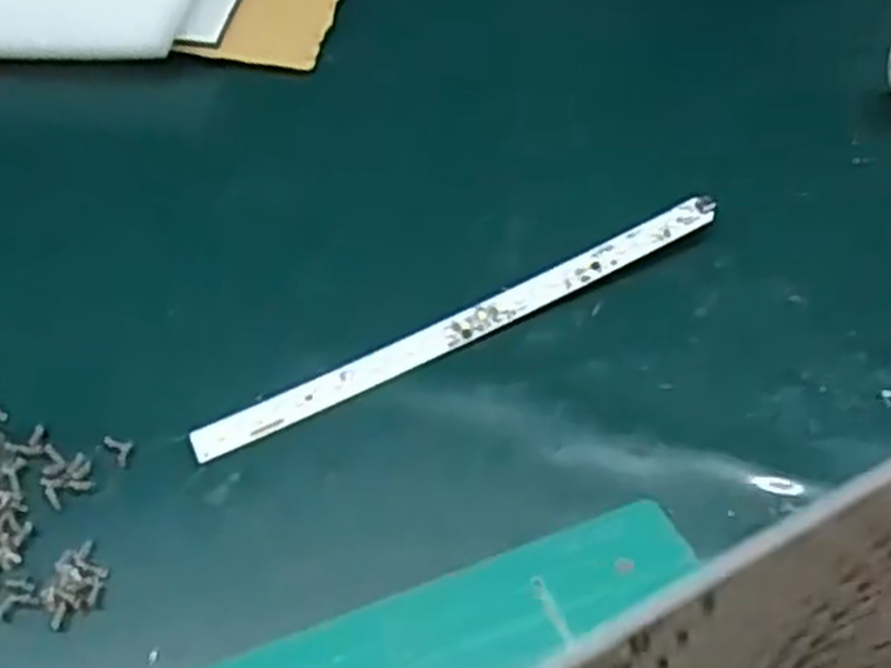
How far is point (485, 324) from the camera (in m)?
0.470
